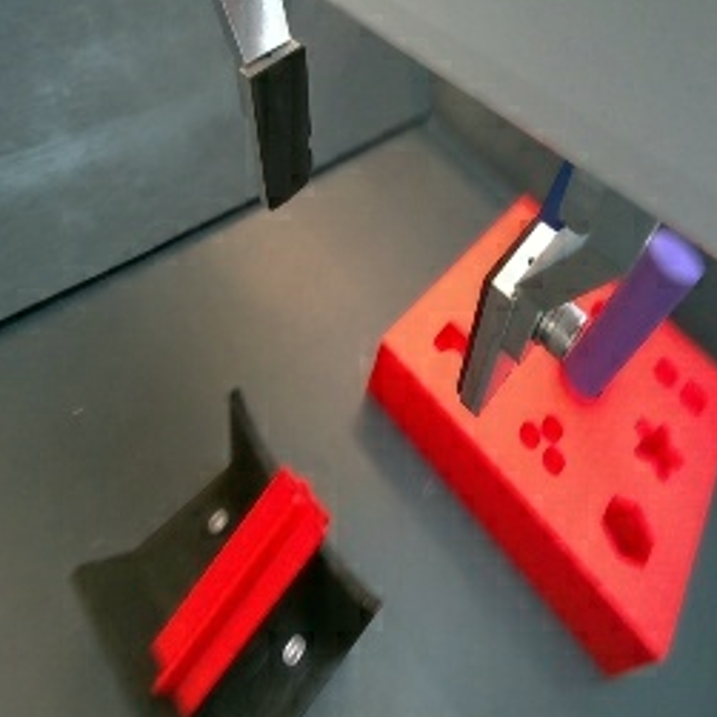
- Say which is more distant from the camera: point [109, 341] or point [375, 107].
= point [375, 107]
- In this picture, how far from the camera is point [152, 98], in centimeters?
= 37.2
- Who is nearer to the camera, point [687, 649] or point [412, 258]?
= point [687, 649]
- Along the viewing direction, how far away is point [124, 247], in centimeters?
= 36.2
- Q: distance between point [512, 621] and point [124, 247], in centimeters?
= 36.7
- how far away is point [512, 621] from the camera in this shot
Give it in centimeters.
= 30.7
